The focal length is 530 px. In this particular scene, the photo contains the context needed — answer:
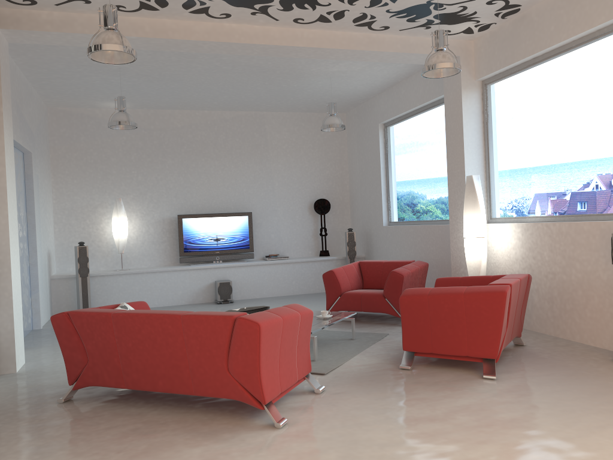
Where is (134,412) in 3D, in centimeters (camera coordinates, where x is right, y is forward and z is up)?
(-124, 382, -132)

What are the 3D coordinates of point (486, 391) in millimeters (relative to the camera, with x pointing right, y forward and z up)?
(1340, 3942, -1198)

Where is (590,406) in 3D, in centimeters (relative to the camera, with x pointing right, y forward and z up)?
(189, 353, -118)

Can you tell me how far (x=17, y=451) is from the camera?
10.6 feet

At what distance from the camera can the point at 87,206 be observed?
9.29m

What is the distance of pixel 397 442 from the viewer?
3.10m

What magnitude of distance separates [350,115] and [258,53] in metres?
4.63

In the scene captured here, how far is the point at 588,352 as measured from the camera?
4.89 m

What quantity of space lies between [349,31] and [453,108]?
5.58 feet

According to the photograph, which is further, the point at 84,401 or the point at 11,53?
the point at 11,53

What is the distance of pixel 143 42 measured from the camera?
5614 mm

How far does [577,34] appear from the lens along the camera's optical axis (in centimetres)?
511

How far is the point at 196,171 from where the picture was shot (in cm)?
987

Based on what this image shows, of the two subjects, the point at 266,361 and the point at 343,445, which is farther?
the point at 266,361

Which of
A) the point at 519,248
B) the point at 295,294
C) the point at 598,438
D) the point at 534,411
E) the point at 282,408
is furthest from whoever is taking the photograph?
the point at 295,294

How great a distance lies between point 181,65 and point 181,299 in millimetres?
4009

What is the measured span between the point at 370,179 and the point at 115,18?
6.25 meters

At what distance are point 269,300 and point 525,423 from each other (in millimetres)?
6271

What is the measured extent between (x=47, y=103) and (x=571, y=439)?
8.89 meters

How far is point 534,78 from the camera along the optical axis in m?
5.87

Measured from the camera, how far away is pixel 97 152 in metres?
9.34

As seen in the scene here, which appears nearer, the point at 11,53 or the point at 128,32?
the point at 128,32

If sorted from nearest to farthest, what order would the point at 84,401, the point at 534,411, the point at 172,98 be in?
1. the point at 534,411
2. the point at 84,401
3. the point at 172,98
